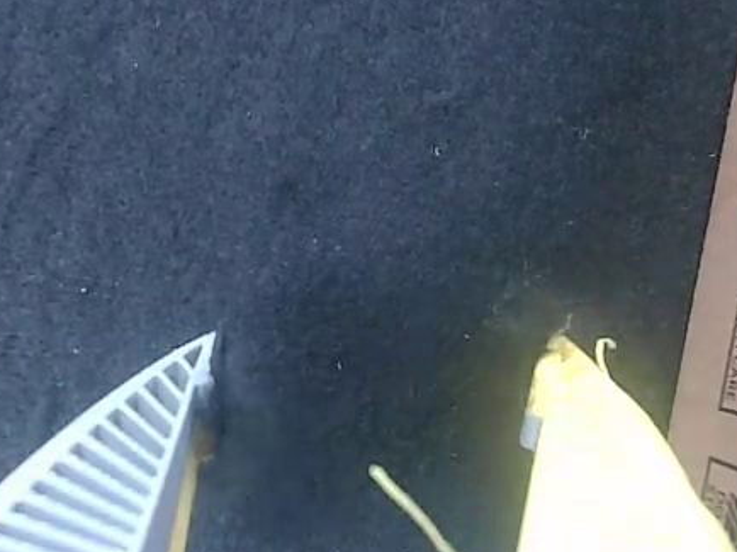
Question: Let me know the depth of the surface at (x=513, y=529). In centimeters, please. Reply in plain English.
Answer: I'd say 15.6 centimetres.

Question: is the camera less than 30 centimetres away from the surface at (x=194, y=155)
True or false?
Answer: true

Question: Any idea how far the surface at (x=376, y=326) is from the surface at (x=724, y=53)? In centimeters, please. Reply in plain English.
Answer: Best guess: 9.0 centimetres.

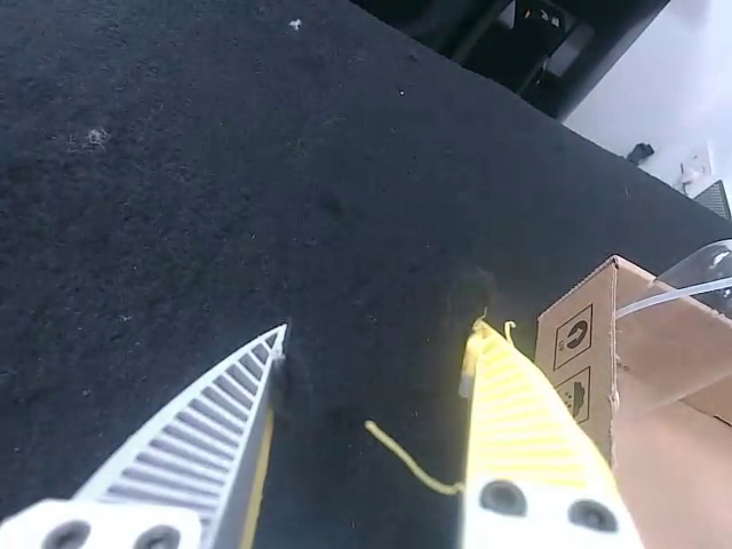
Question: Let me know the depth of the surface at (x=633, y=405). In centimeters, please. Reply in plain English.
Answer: I'd say 23.4 centimetres.

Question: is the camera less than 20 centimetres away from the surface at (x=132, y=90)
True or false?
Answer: false

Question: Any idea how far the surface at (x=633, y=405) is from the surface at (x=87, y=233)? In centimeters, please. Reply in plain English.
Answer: Best guess: 24.0 centimetres.

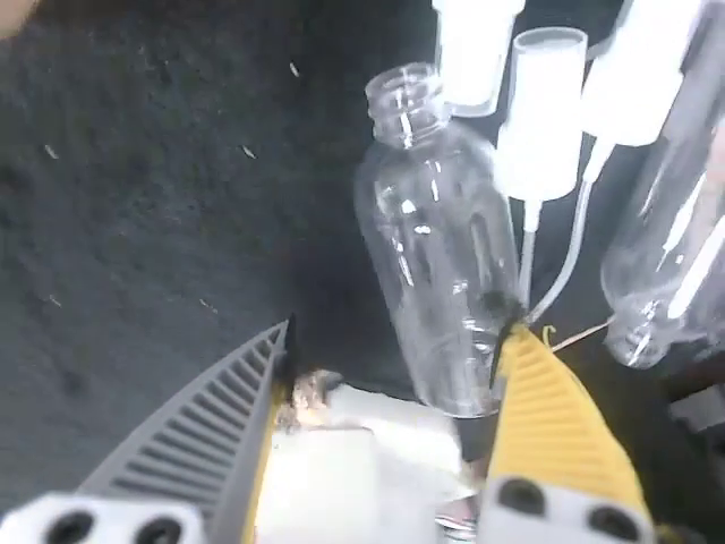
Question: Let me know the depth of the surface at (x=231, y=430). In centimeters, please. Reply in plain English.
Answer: I'd say 9.5 centimetres.

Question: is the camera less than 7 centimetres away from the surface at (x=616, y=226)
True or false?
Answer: false

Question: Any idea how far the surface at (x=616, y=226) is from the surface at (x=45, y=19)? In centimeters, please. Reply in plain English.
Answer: Best guess: 18.4 centimetres.

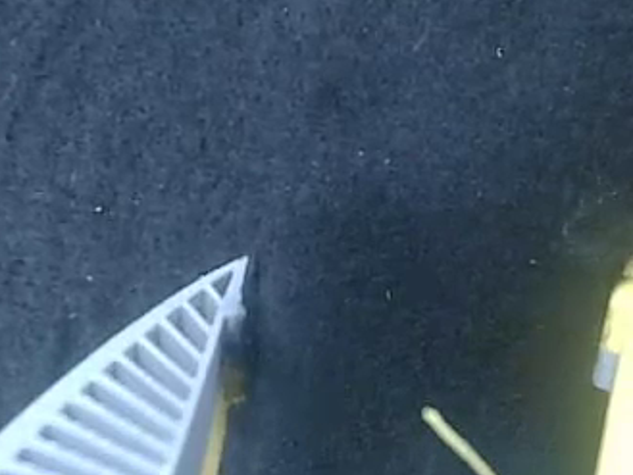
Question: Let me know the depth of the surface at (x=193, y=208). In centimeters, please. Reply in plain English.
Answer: I'd say 14.9 centimetres.

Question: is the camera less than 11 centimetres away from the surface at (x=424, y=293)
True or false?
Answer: false

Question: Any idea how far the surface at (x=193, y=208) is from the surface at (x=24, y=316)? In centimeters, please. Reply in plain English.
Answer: Best guess: 3.3 centimetres.

